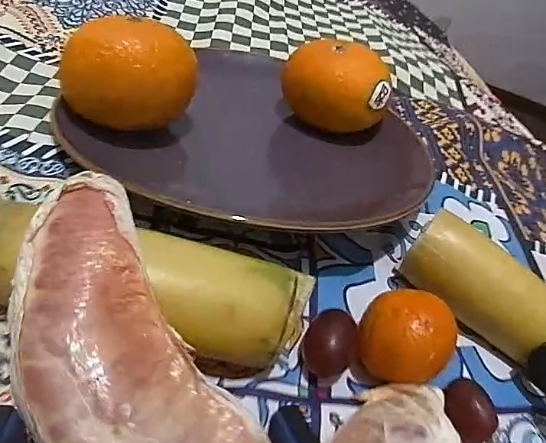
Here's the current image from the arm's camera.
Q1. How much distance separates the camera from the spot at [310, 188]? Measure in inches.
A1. 8.4 inches

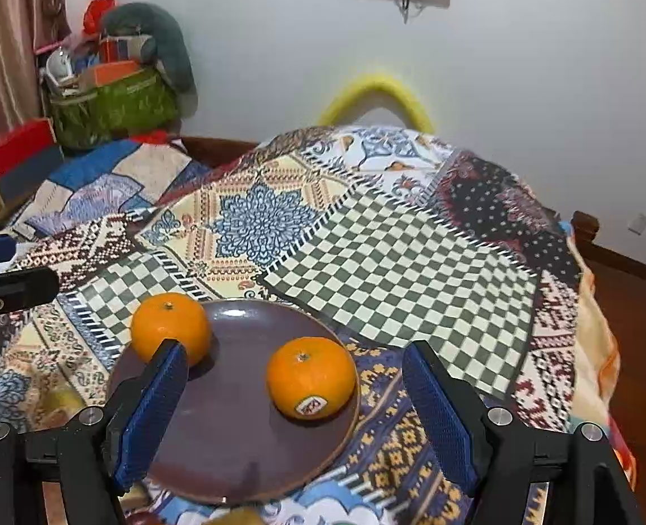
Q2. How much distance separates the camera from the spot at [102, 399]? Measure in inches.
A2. 8.9 inches

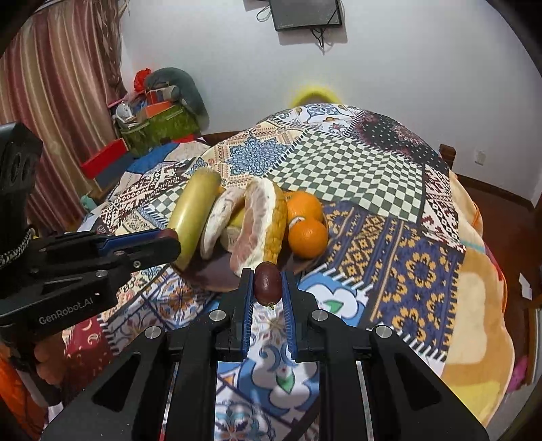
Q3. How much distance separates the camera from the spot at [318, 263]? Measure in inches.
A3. 7.8 inches

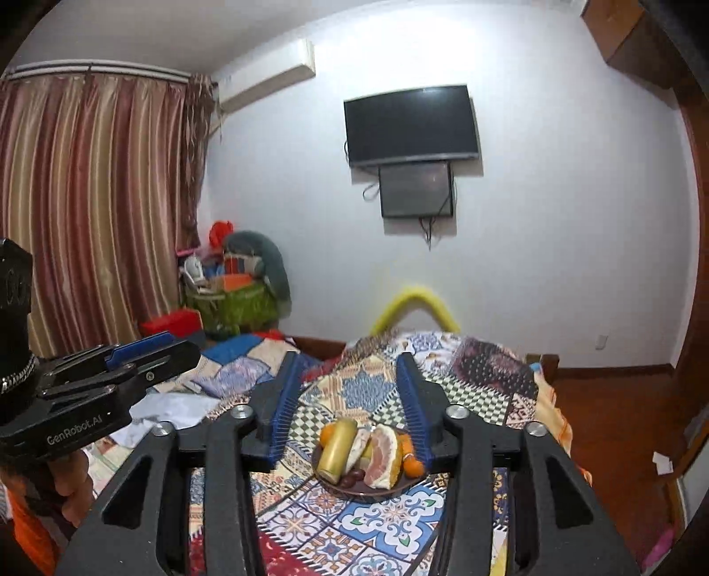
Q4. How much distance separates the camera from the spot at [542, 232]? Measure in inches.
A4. 45.5 inches

